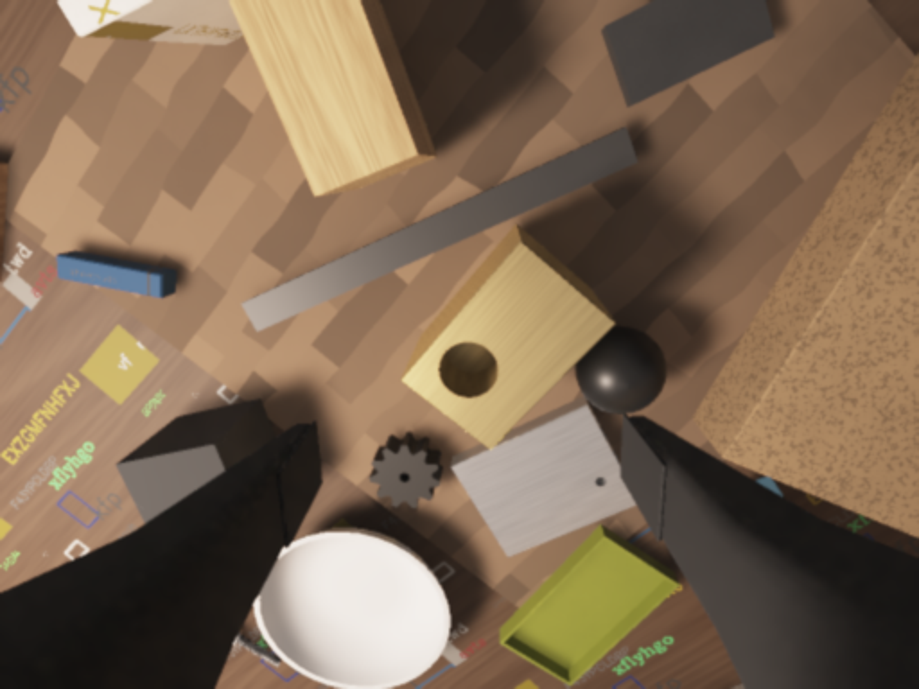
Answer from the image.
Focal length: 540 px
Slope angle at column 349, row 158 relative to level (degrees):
0
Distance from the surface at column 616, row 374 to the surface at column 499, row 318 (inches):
2.6
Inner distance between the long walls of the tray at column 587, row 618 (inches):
2.1
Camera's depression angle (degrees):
71
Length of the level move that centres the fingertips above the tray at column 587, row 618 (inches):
8.2
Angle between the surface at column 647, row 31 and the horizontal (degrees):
0
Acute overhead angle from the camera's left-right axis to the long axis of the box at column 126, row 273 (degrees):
10
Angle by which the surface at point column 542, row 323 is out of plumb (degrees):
90
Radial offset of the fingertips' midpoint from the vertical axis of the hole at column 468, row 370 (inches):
0.9
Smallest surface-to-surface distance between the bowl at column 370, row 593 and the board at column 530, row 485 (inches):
1.6
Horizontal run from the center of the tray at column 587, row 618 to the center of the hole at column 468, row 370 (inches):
7.4
